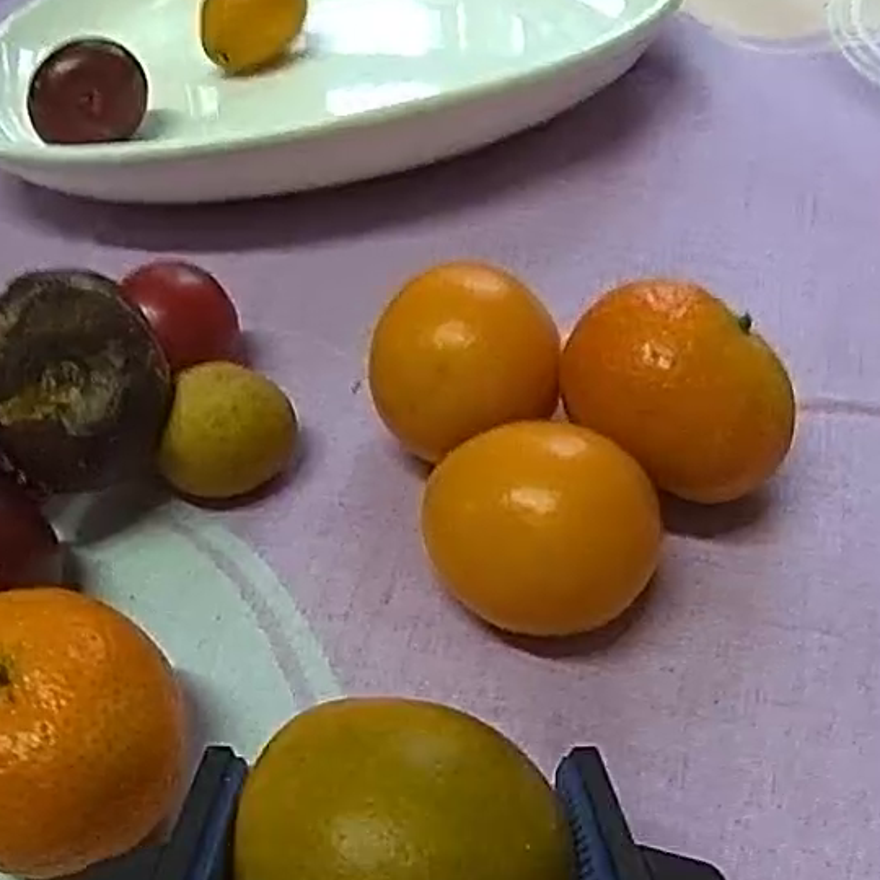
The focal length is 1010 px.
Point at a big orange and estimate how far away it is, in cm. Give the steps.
Location: (665, 372)
Opposite edges: (586, 311), (779, 461)
Apparent span = sqrt((779 - 586)^2 + (461 - 311)^2) = 244 px
Real span: about 4.2 cm
Depth = focal length * real span / apparent span = 1010 * 4.2 / 244 = 17.4 cm
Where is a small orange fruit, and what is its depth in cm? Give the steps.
Location: (540, 519)
Opposite edges: (421, 528), (660, 528)
Apparent span = 660 - 421 = 239 px
Real span: about 3.8 cm
Depth = focal length * real span / apparent span = 1010 * 3.8 / 239 = 16.1 cm
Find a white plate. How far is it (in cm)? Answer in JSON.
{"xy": [466, 18], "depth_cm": 33.4}
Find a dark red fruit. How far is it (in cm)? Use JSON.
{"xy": [176, 297], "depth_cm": 20.3}
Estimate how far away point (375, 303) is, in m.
0.23
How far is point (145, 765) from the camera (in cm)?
13.8
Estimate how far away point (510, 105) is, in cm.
23.8
